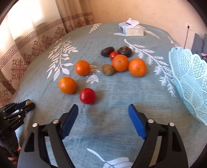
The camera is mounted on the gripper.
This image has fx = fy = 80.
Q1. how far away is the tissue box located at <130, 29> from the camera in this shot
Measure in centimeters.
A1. It's about 27.3 centimeters away.

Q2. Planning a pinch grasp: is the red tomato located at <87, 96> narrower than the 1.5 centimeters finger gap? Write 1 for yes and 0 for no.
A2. 0

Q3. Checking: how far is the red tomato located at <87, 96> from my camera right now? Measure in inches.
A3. Estimated at 5.0 inches.

